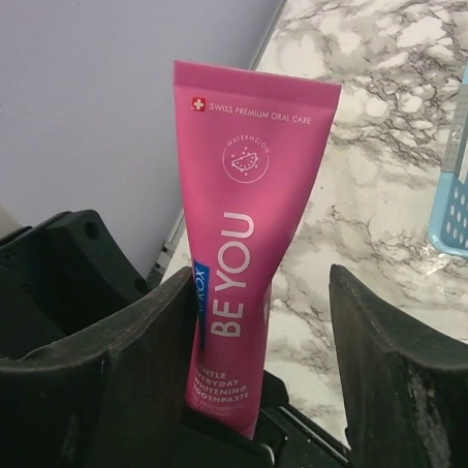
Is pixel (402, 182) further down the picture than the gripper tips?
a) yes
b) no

b)

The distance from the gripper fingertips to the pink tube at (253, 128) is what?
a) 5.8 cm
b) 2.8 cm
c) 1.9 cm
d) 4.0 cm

a)

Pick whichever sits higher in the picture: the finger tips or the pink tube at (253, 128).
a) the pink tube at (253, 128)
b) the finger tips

a)

